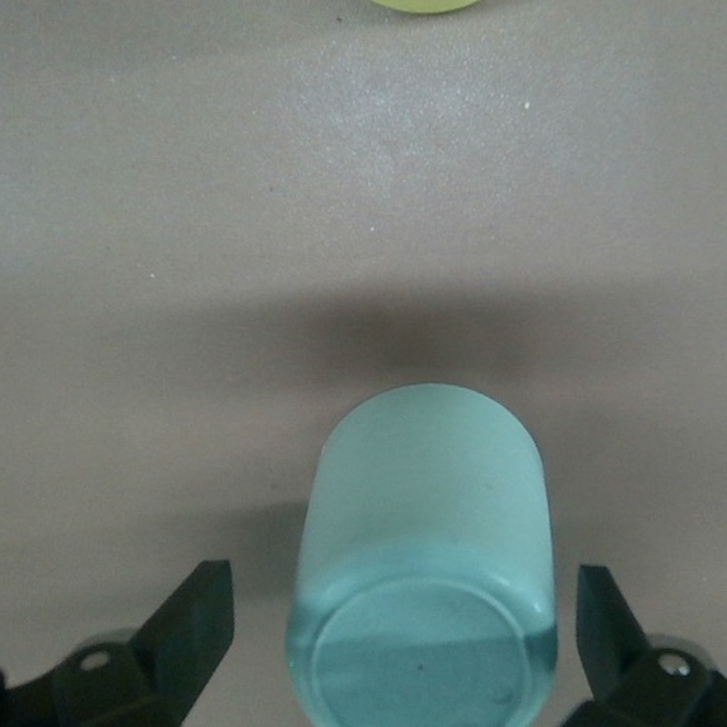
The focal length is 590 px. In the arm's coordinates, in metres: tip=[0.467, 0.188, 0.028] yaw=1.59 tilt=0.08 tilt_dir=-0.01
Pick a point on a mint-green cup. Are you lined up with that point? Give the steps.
Mint-green cup: at (429, 559)
Spot straight below the gripper: (410, 579)
Error right in the image ≈ 0.007 m
Error up in the image ≈ 0.035 m
Image right, in the arm's axes = (cos(yaw), sin(yaw)) = (cos(1.59), sin(1.59)) = (-0.019, 1.000)
Image up, in the arm's axes = (-sin(yaw), cos(yaw)) = (-1.000, -0.019)
Move = error right · image right + error up · image up = 0.007 · (-0.019, 1.000) + 0.035 · (-1.000, -0.019) = (-0.035, 0.006) m
Goal = tip + move = (0.467, 0.188) + (-0.035, 0.006) = (0.432, 0.194) m
Length of the move = √((-0.035)² + 0.006²) = 0.036 m
Lined up (within 0.02 m)? 0.036 ≥ 0.02, so no
